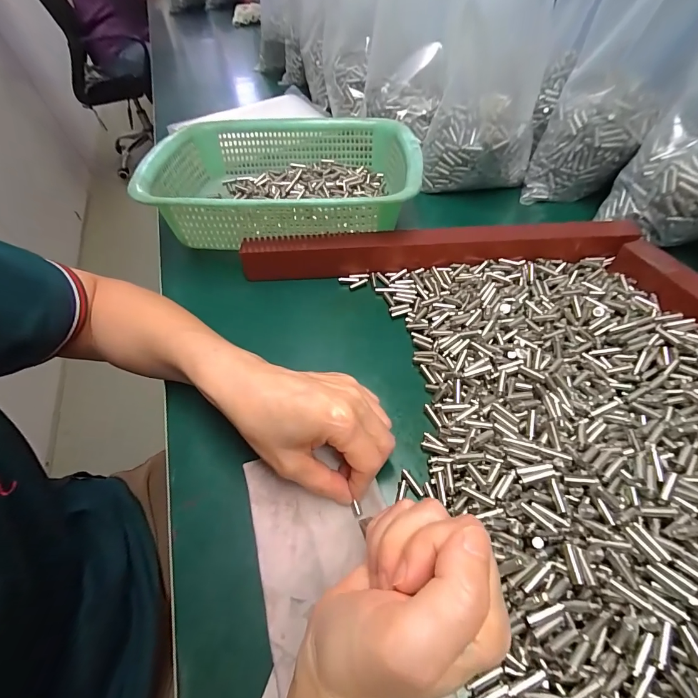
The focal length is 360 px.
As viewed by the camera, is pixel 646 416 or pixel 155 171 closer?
pixel 646 416

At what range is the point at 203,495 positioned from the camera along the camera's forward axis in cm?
25.3

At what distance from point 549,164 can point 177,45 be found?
1.83 m

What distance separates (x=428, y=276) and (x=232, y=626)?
1.069 feet

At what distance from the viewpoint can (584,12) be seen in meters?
0.41

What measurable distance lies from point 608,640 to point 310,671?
15.8 centimetres

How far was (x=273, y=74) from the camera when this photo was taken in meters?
0.81

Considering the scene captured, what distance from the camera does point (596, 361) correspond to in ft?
0.97

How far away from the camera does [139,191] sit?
1.122 ft

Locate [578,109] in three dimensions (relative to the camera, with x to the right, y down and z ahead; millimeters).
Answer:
(259, -270, 403)

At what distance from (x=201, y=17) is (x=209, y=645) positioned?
67.11 inches

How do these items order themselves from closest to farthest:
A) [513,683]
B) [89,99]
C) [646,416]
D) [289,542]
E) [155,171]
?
[513,683], [289,542], [646,416], [155,171], [89,99]

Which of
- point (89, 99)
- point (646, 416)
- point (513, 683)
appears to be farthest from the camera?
point (89, 99)

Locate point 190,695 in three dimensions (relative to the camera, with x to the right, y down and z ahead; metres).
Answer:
(-0.084, 0.183, 0.189)

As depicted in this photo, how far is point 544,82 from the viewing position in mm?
462

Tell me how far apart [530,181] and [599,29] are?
151mm

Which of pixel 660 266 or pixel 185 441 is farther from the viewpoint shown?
pixel 660 266

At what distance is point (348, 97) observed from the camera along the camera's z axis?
1.871ft

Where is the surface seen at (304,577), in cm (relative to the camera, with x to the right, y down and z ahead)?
(-2.7, 13.9, 21.7)

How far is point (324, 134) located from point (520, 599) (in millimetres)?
525

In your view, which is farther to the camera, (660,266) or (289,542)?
(660,266)

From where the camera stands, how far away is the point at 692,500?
0.21 m

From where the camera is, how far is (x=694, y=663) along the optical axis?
0.552 ft
